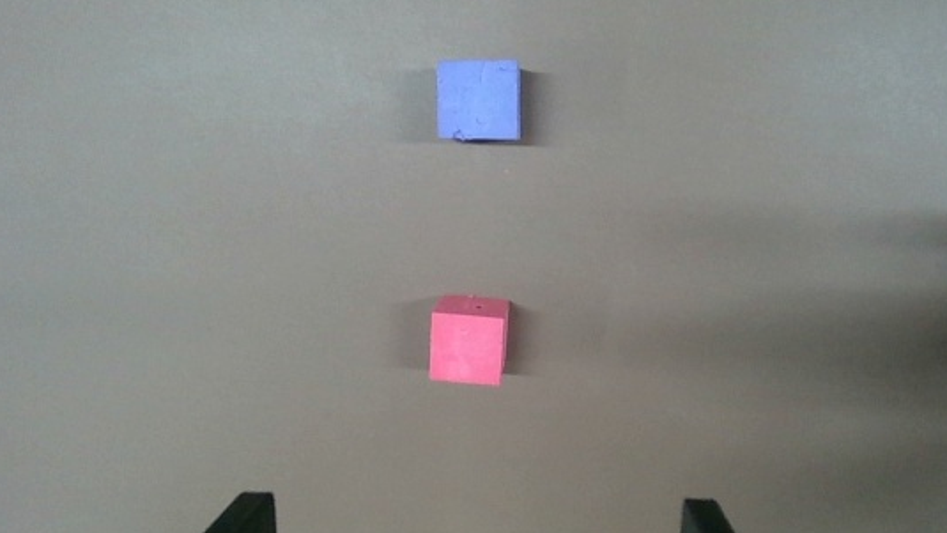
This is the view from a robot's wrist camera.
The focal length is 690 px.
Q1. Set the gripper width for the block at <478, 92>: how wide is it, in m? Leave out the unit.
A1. 0.062

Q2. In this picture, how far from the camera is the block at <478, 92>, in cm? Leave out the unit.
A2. 52.5

